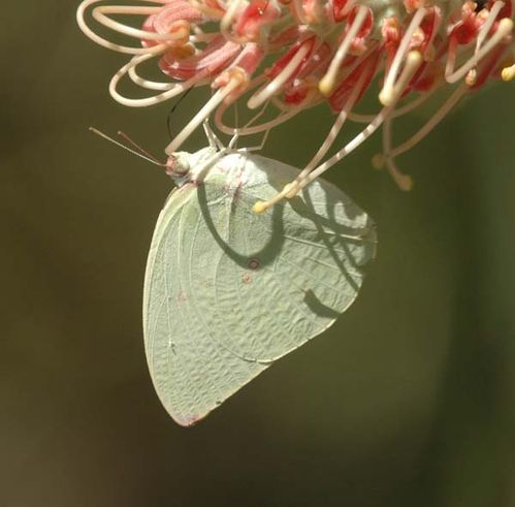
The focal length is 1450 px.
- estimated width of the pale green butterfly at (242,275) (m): 0.033
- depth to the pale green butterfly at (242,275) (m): 0.178
